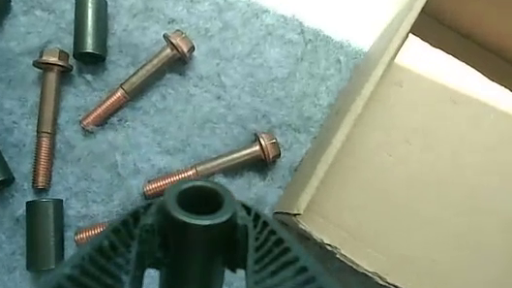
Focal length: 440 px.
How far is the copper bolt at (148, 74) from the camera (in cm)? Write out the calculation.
Real size: about 6.9 cm
Edge pixels: (98, 125), (187, 36)
Size in pixels = sqrt((187 - 98)^2 + (125 - 36)^2) = 126 px
Distance from the camera = focal length * real size / size in pixels = 440 * 6.9 / 126 = 24.1 cm
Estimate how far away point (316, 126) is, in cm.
24.6
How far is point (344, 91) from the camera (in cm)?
23.8
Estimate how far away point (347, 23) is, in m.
0.259
